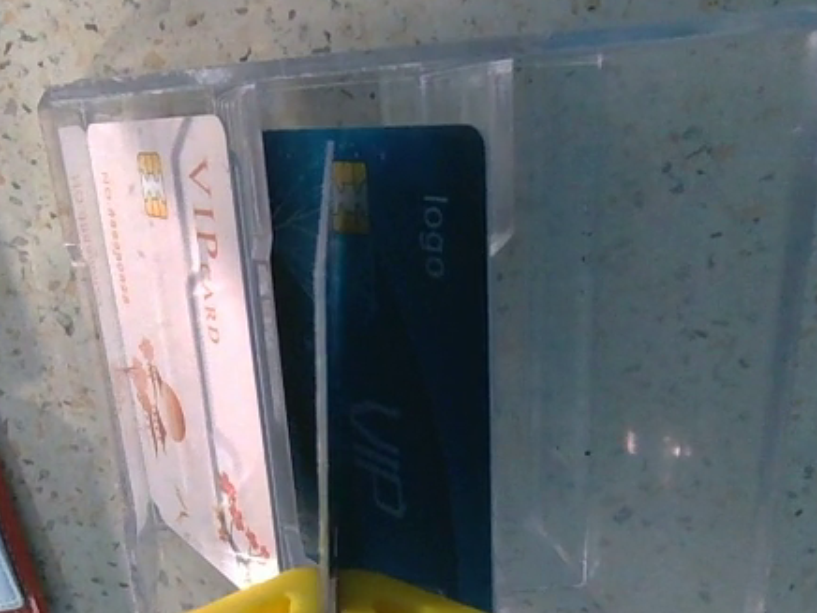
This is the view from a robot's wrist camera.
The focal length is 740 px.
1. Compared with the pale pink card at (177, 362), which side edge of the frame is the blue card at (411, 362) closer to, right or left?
right
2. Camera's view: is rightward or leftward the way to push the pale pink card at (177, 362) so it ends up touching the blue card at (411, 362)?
rightward
